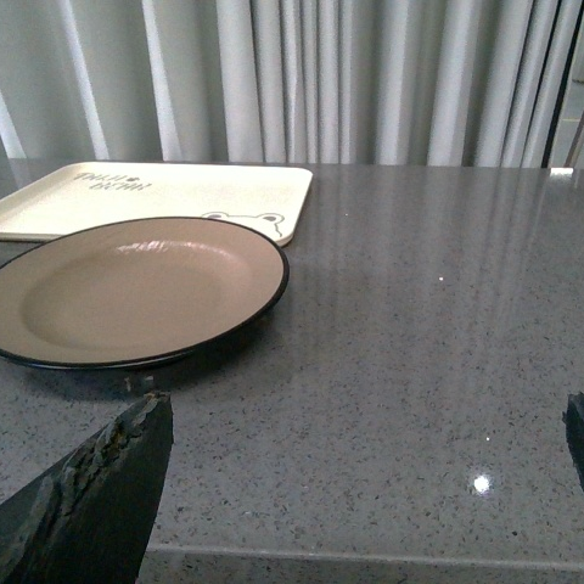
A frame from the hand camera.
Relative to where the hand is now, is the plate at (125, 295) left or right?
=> left
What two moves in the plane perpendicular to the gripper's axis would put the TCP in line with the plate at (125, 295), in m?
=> left 0.165 / down 0.124
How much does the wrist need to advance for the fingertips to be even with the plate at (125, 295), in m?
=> 0.263
